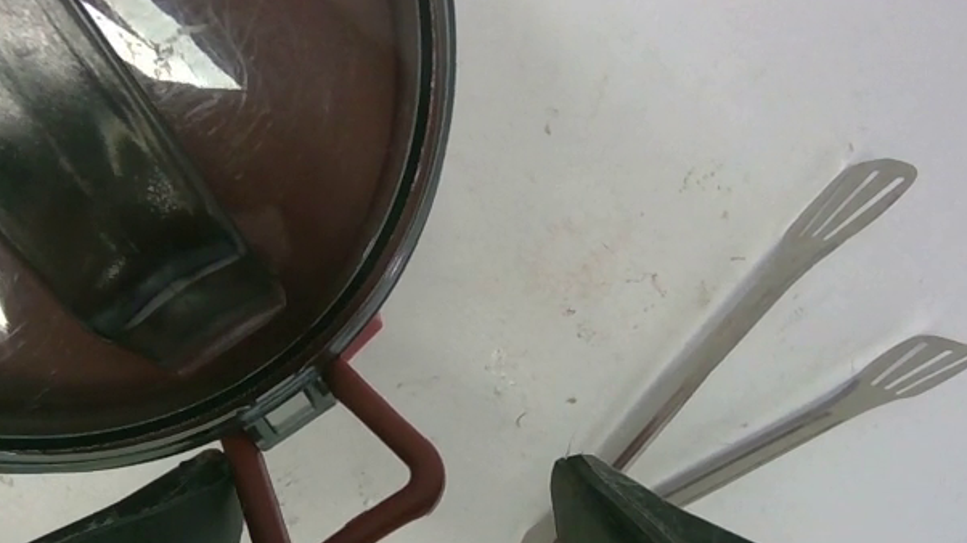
Operator: How far should you strafe to line up with the lid?
A) 39 millimetres to the right
B) 39 millimetres to the left
Robot: B) 39 millimetres to the left
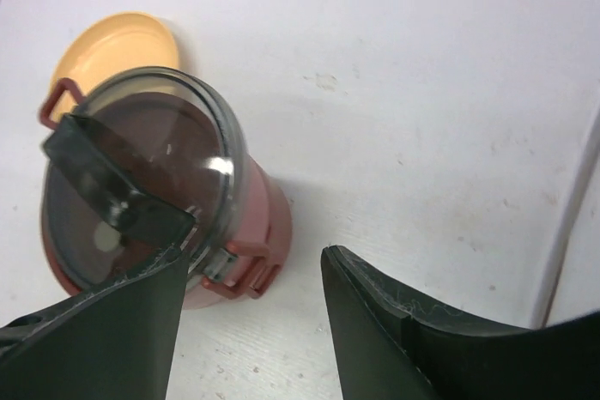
Operator: How far should you strafe to line up with the lid at pixel column 148, row 142?
A) 63 millimetres to the left
B) 63 millimetres to the right
Robot: A) 63 millimetres to the left
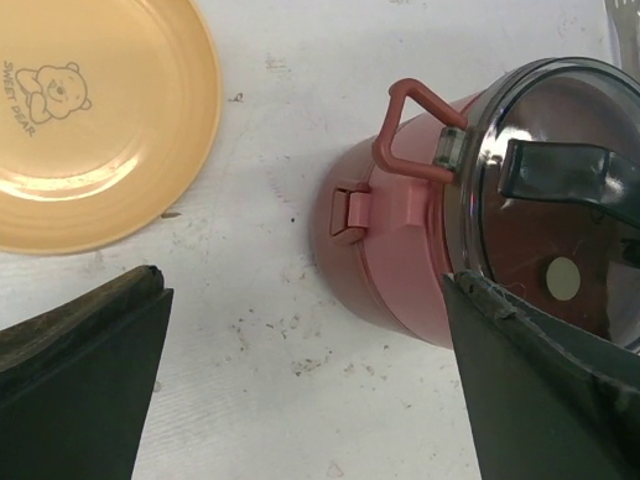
Operator: How far should you strafe to line up with the lid at pixel column 541, row 245?
A) 104 millimetres to the left
B) 104 millimetres to the right
Robot: B) 104 millimetres to the right
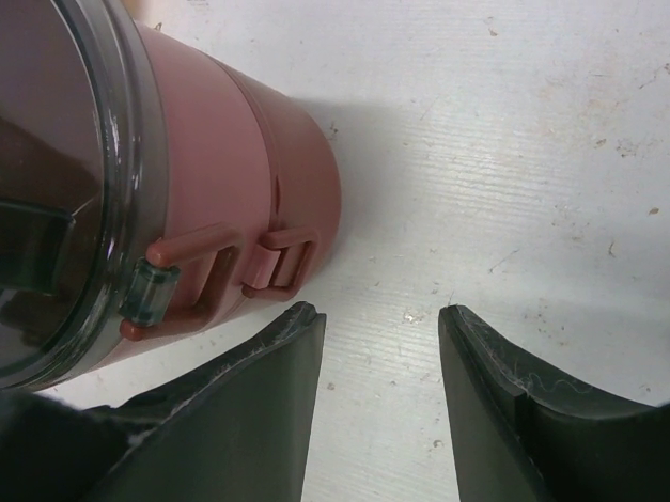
Operator: How far should you strafe to line up with the lid?
A) 86 millimetres to the right
B) 86 millimetres to the left
Robot: B) 86 millimetres to the left
